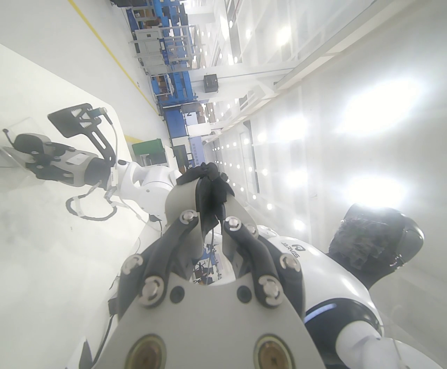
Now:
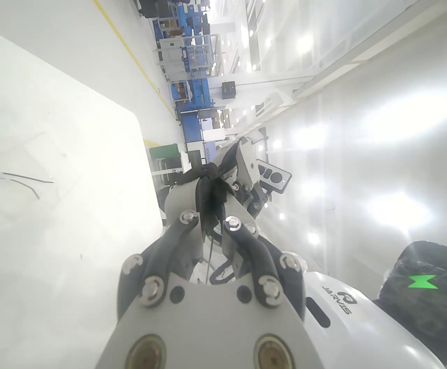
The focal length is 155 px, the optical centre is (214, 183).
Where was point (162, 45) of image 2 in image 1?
[138, 36]
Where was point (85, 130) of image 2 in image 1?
hidden
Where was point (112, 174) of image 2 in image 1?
hidden
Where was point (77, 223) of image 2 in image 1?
[64, 203]
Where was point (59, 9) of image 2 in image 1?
out of view
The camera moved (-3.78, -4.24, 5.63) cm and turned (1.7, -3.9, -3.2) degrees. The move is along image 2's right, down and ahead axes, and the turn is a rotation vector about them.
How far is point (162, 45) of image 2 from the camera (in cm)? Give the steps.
Same point in image 1: (138, 36)
Lens distortion: small
Without the rotation = (138, 36) rotated by (-1.7, 3.9, 3.2) degrees = (160, 45)
Disparity in x = 160 − 162 = -2 px, too small to triangulate
Depth by eye ≈ 443.2 cm
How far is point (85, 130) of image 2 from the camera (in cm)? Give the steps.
Same point in image 1: hidden, so can't triangulate
Depth by eye ≈ 38.7 cm
